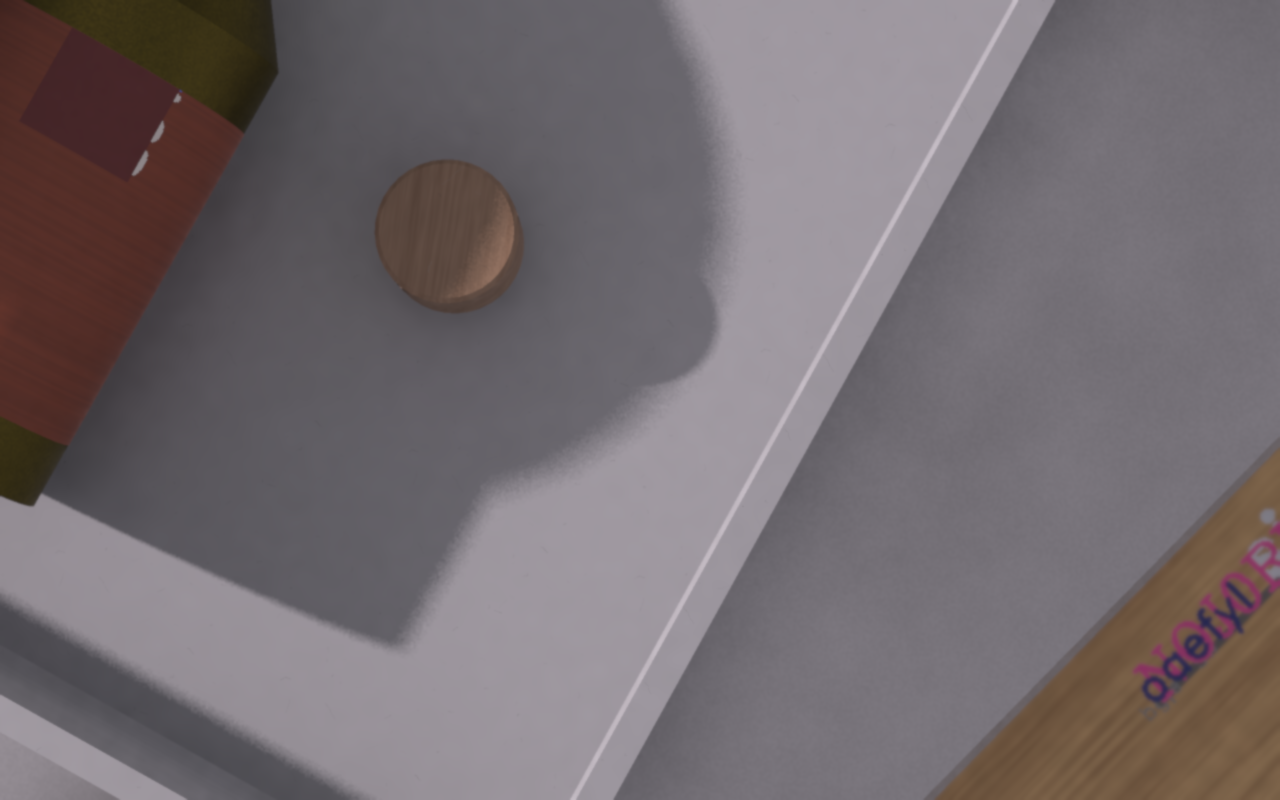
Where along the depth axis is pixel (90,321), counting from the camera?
66.3 cm.
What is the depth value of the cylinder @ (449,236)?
68.6 cm.
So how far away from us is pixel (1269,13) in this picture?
72.2 cm.
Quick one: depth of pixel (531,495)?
71.4 cm.
